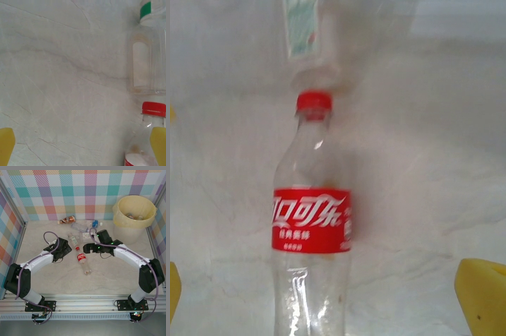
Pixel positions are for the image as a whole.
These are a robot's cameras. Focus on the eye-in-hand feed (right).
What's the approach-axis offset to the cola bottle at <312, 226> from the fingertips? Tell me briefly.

I'd say 0.086 m.

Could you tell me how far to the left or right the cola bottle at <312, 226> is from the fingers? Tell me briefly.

Close to 0.002 m to the left.

